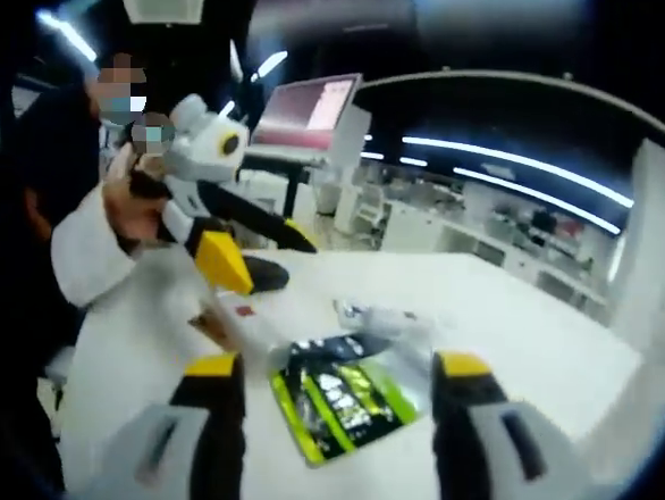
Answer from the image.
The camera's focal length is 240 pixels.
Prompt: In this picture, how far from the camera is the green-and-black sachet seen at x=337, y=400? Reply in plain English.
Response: The picture puts the green-and-black sachet seen at x=337, y=400 at a depth of 156 mm.

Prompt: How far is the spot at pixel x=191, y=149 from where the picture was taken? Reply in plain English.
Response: Along the camera's viewing axis, the spot at pixel x=191, y=149 is 173 mm out.

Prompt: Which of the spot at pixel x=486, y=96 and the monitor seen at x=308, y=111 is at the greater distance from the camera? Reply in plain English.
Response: Between the spot at pixel x=486, y=96 and the monitor seen at x=308, y=111, the greater distance from the camera belongs to the spot at pixel x=486, y=96.

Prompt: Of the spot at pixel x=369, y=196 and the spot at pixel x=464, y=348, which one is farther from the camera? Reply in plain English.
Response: Of the spot at pixel x=464, y=348 and the spot at pixel x=369, y=196, the camera is farther from the spot at pixel x=369, y=196.

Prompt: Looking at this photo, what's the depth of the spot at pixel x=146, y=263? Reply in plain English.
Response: Looking through the camera, the spot at pixel x=146, y=263 is about 269 mm away.

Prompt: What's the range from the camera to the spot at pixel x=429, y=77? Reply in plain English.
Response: From where the picture was taken, the spot at pixel x=429, y=77 is about 2463 mm away.

